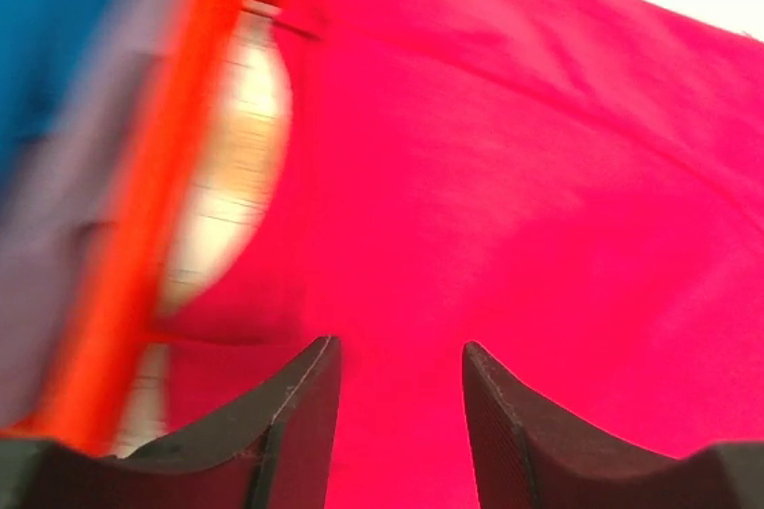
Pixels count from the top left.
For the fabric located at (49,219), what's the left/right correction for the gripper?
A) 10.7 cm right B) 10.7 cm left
B
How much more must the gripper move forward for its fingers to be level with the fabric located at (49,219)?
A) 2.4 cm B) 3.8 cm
B
